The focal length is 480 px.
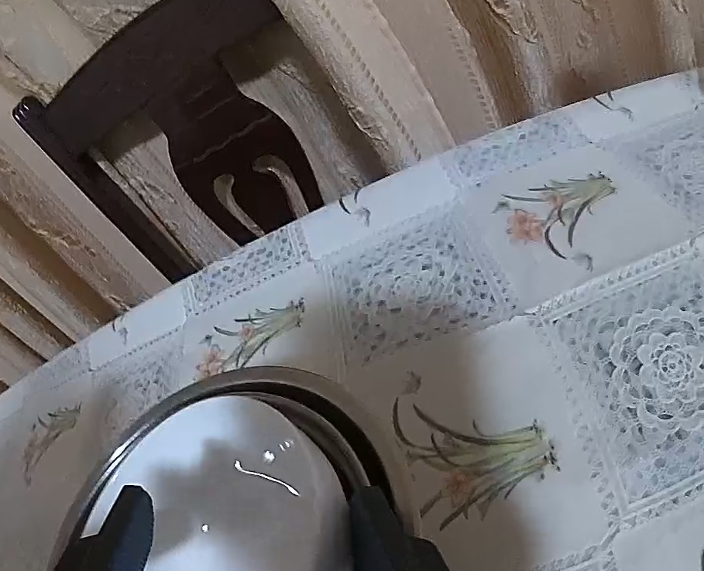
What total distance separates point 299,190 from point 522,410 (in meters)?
0.467

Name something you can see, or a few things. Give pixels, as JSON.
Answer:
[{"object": "white bowl", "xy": [237, 494]}]

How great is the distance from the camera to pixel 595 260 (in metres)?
0.214

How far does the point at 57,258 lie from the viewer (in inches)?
24.06

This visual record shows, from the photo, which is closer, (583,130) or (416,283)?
(416,283)

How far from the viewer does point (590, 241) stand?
0.223 m

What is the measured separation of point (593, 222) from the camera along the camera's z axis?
23.2 cm

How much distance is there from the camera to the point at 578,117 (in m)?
0.289

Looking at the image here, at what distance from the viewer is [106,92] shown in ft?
1.618

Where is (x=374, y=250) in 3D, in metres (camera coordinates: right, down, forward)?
(0.014, -0.022, 0.292)

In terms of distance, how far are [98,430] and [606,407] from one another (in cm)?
31.1

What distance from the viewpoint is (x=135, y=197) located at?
0.632m

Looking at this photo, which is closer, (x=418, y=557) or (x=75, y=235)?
(x=418, y=557)

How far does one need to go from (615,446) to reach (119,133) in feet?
2.089

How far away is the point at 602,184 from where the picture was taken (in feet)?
0.812

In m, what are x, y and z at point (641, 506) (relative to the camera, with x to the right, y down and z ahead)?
(0.105, 0.068, 0.131)

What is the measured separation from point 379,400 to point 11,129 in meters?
0.609

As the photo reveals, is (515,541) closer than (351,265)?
Yes
